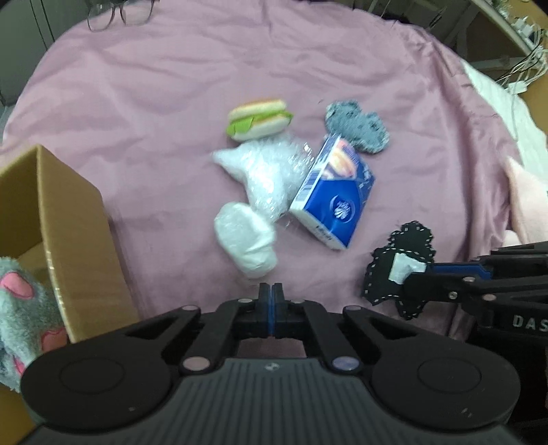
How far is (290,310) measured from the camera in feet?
0.354

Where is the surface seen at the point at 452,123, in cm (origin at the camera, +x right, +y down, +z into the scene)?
(27.1, -15.6, 28.7)

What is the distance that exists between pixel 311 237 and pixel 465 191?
0.207 m

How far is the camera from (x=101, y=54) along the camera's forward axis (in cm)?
22.3

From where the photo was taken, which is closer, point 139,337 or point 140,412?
point 140,412

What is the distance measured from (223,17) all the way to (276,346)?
1.387ft

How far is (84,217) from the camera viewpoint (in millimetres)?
124

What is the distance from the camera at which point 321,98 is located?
0.249 meters

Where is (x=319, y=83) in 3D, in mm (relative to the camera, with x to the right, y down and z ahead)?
(56, -168, 259)

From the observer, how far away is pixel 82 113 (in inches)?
7.99

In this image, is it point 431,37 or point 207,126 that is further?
point 431,37

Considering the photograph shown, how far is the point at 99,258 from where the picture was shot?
127 millimetres

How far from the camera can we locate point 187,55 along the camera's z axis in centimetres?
24.5

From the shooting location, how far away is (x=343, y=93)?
0.846ft

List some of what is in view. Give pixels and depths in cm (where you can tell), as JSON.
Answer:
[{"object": "blue tissue pack", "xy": [334, 198], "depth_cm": 17.2}, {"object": "crumpled clear bubble-wrap bag", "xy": [263, 171]}, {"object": "open cardboard box", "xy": [65, 232], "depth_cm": 9.7}, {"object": "plush hot dog", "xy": [258, 119], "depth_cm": 18.7}]

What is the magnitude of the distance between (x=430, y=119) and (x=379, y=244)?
0.216 m

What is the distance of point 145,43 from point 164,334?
0.352 meters

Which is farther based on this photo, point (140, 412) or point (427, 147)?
point (427, 147)
